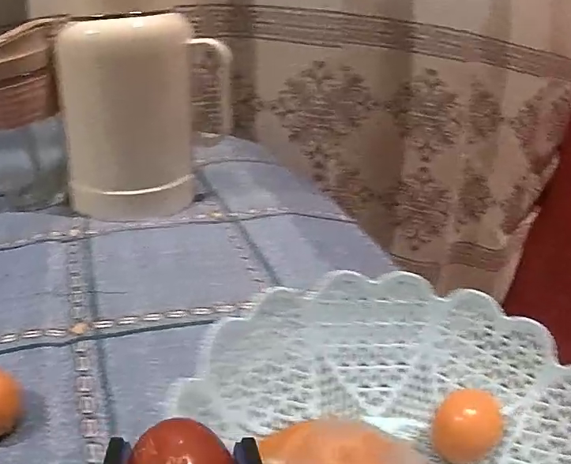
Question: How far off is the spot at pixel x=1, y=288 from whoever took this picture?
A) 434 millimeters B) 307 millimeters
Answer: B

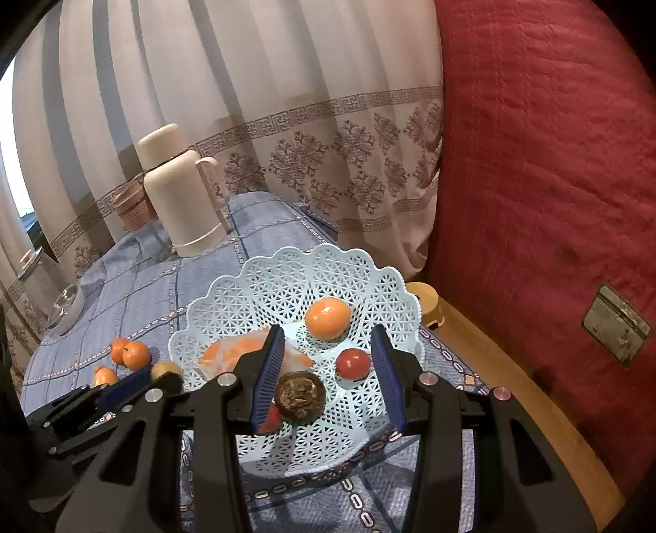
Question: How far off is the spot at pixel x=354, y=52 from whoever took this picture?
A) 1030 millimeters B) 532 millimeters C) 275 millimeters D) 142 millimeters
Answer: B

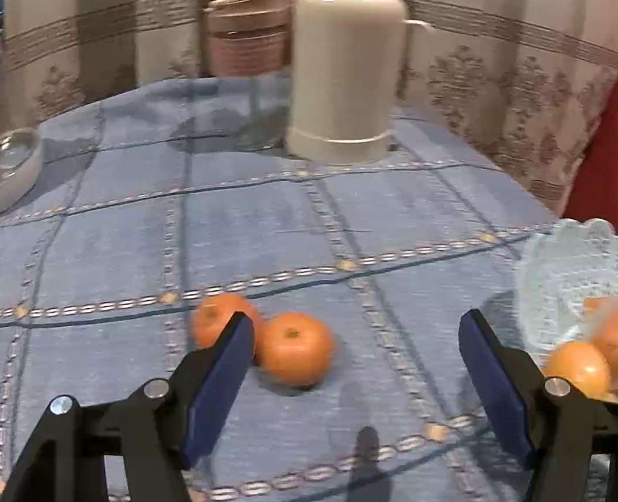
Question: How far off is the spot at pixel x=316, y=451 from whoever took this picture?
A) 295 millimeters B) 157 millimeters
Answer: B

